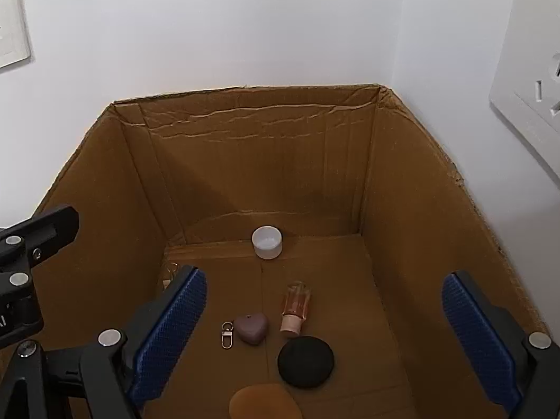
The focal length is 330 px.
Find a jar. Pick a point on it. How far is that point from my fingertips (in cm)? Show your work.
Where the fingertips would meet: at (325, 272), depth ≈ 12.9 cm
Jar: at (268, 242), depth ≈ 38.0 cm
Forward = object depth - fingertip depth = 38.0 - 12.9 = 25.1 cm
Right of the fingertips ≈ -6.7 cm
Down from the fingertips ≈ 3.5 cm
Distance = sqrt(forward^2 + right^2 + down^2) = sqrt(25.1^2 + (-6.7)^2 + 3.5^2) = 26.2 cm
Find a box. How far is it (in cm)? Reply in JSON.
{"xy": [268, 123], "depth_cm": 31.5}
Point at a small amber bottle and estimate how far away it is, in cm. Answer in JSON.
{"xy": [295, 307], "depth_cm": 32.6}
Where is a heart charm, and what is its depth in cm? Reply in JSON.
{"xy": [251, 328], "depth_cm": 30.4}
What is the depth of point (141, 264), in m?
0.310
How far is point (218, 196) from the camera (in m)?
0.366
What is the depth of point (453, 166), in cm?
20.2
